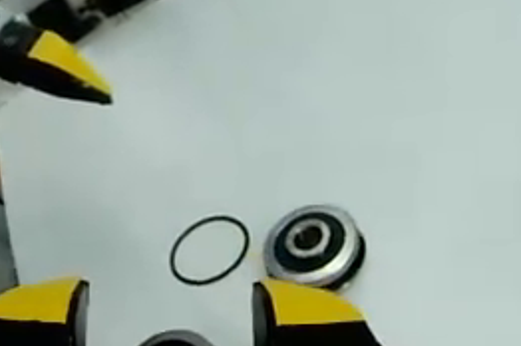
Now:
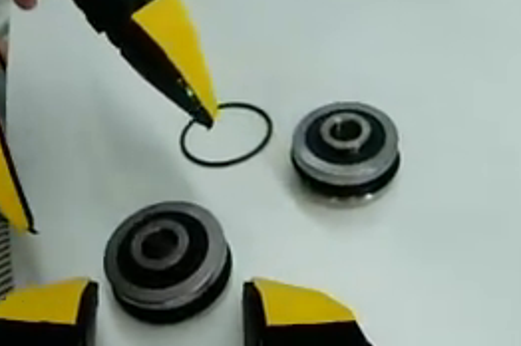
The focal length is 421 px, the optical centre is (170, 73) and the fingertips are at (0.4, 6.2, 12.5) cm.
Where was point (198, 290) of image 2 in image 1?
out of view
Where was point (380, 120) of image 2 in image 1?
[338, 217]
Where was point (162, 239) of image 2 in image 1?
out of view
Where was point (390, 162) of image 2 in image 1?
[356, 249]
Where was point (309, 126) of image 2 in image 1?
[276, 239]
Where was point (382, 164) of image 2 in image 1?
[349, 255]
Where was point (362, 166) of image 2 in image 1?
[330, 265]
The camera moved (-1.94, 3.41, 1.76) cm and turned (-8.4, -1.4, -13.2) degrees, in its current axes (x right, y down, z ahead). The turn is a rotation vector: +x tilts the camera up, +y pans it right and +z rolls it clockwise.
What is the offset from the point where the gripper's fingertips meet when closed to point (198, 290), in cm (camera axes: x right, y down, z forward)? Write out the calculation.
Same point in image 1: out of view, so can't triangulate
Depth by eye ≈ 11.4 cm
Right of the camera ≈ 0.8 cm
Down from the camera ≈ 6.5 cm
Offset = (right, down, depth) - fingertips = (0.8, 6.5, 11.4) - (0.4, 6.2, 12.5) = (0.4, 0.3, -1.1) cm
If I closed now, would that point be between the fingertips? yes
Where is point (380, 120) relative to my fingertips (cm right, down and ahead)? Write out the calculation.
Same point in image 1: (338, 217)
Lens distortion: too large to triangulate
Depth by eye ≈ 14.6 cm
Right of the camera ≈ 8.1 cm
Down from the camera ≈ 1.8 cm
Offset = (right, down, depth) - fingertips = (8.1, 1.8, 14.6) - (0.4, 6.2, 12.5) = (7.7, -4.4, 2.1) cm
If I closed now, would that point be between the fingertips? no
